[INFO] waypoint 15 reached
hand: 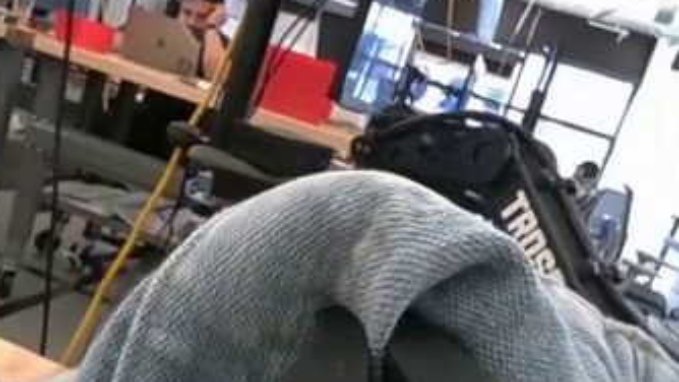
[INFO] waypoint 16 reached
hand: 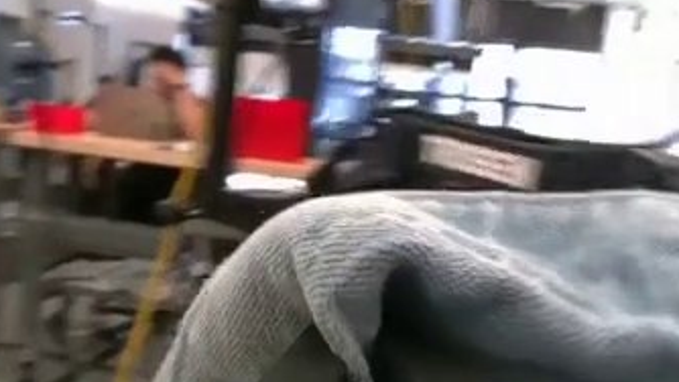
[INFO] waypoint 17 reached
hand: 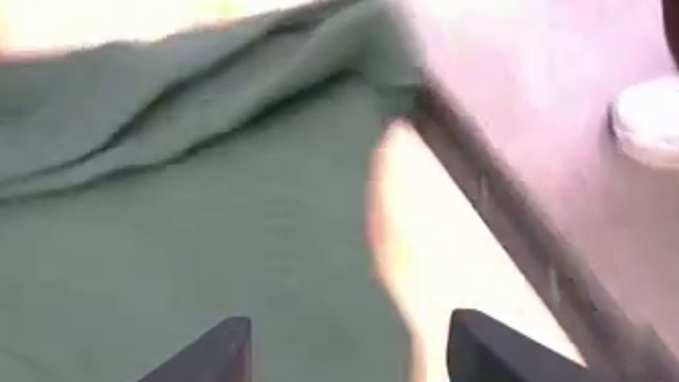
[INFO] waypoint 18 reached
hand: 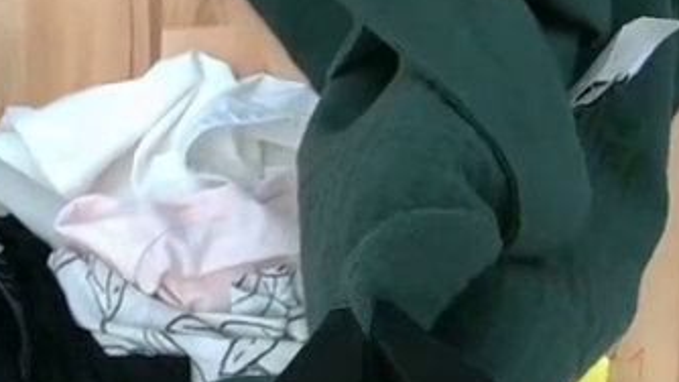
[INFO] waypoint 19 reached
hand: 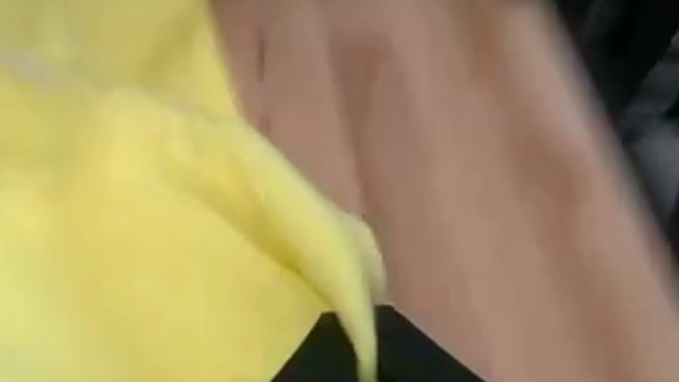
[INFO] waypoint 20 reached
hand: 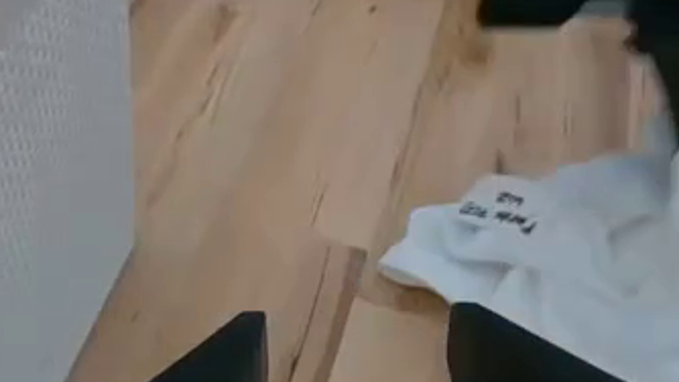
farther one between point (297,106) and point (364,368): point (297,106)
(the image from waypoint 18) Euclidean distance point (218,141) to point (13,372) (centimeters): 15.5
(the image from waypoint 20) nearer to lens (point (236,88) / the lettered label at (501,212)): lettered label at (501,212)
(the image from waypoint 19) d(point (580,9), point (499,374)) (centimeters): 25.9
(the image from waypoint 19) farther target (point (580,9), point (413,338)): point (580,9)
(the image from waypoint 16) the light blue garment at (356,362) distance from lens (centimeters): 8.8
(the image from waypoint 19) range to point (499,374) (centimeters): 27.8
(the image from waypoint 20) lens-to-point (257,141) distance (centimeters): 40.7
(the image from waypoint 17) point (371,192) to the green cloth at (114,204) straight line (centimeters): 10.4
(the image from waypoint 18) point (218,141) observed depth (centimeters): 35.0
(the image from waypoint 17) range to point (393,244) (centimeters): 23.9
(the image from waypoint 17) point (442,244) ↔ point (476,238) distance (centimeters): 1.2
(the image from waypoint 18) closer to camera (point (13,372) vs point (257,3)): point (13,372)
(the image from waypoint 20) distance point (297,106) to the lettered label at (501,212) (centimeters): 15.0
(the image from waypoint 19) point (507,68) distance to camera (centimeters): 39.1
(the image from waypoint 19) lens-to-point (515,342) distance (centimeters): 28.8
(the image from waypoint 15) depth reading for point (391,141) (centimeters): 45.2
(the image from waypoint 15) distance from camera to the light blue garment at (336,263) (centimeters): 10.2
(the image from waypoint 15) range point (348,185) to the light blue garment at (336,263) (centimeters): 1.3
